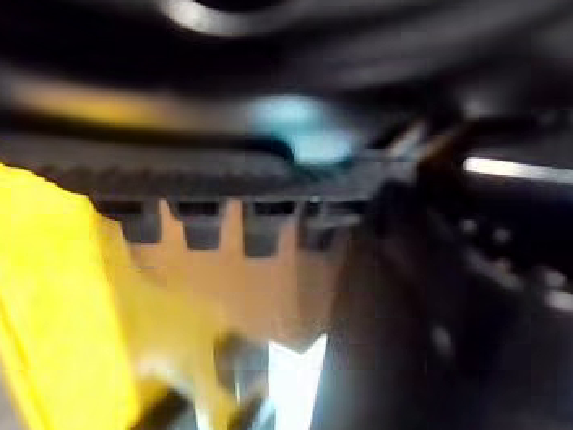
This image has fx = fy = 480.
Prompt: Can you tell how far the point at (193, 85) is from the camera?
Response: Looks like 5.2 cm.

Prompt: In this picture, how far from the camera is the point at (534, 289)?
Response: Estimated at 4.8 cm.

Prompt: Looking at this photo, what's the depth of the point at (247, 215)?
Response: Looks like 8.9 cm.

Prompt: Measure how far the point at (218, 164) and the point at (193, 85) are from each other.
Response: Close to 1.3 cm.

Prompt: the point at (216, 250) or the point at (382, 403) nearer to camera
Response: I'd say the point at (382, 403).

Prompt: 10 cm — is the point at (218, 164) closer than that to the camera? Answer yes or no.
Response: Yes.

